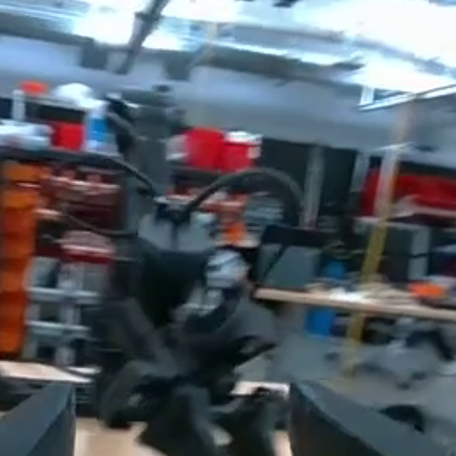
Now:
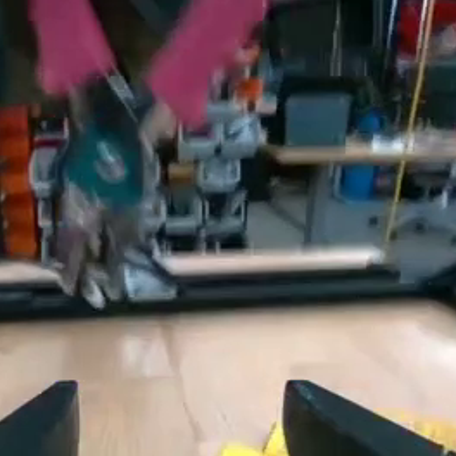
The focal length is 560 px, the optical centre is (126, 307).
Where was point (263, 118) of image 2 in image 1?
[243, 255]
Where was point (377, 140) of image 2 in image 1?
[339, 288]
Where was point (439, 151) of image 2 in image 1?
[392, 303]
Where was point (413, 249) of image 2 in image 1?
[367, 388]
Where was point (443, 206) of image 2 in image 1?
[393, 352]
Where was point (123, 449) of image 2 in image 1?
out of view
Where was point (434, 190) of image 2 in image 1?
[388, 336]
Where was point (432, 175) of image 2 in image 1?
[386, 322]
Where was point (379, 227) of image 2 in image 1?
[337, 363]
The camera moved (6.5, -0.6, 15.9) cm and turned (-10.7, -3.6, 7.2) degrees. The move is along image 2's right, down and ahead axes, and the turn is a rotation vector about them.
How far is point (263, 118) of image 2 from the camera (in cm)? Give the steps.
Same point in image 1: (243, 255)
Lens distortion: small
Without the rotation = (243, 255) rotated by (10.7, 3.6, -7.2) degrees = (271, 127)
Parallax in y = 127 - 118 = 9 px, too small to triangulate
Depth ≈ 215.8 cm
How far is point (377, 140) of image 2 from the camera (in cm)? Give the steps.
Same point in image 1: (339, 288)
Lens distortion: small
Without the rotation = (339, 288) rotated by (10.7, 3.6, -7.2) degrees = (376, 149)
Parallax in y = 149 - 140 = 9 px, too small to triangulate
Depth ≈ 217.2 cm
